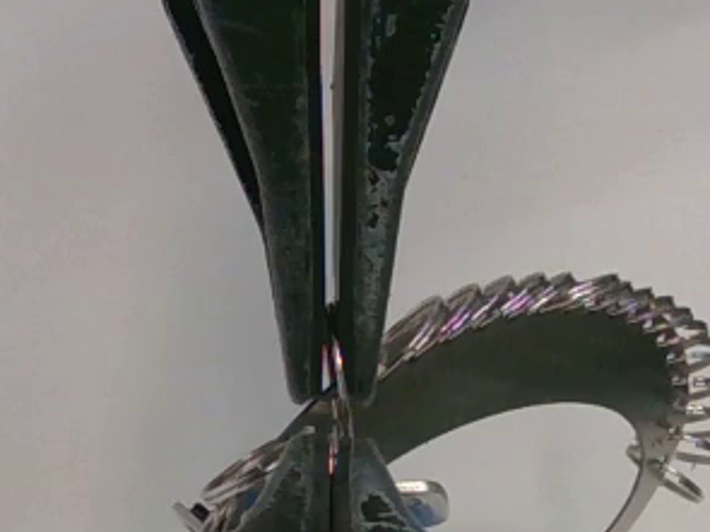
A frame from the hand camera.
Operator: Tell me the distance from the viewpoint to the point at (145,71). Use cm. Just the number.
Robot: 56.2
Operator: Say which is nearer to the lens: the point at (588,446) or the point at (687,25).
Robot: point at (588,446)
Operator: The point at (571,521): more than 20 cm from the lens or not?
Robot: yes
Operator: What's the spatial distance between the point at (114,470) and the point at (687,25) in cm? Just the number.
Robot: 29.6
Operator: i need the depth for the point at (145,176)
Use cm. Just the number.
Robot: 51.9
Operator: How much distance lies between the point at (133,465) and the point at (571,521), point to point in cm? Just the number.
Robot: 18.9
